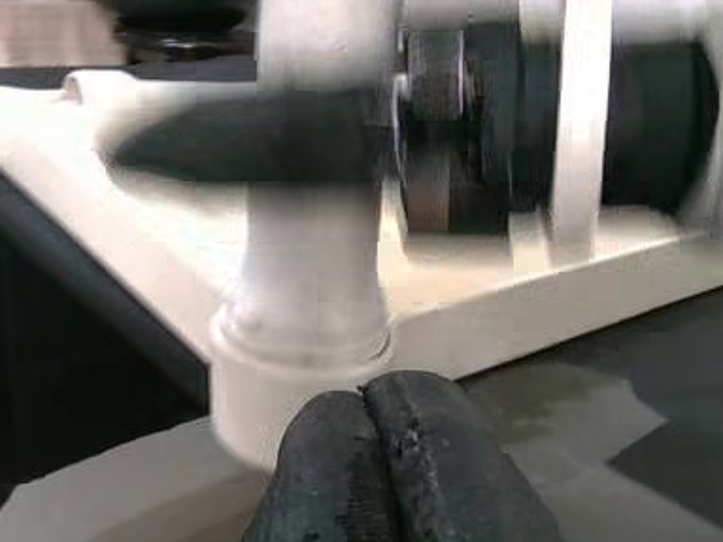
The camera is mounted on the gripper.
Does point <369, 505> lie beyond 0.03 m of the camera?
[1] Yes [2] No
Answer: [1]
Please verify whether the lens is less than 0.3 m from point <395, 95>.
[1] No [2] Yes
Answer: [2]
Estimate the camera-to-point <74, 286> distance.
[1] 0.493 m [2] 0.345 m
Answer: [2]
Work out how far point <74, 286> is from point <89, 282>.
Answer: 0.016 m
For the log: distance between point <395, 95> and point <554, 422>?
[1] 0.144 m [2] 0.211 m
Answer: [1]
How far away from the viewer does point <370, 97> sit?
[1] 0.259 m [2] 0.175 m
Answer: [2]
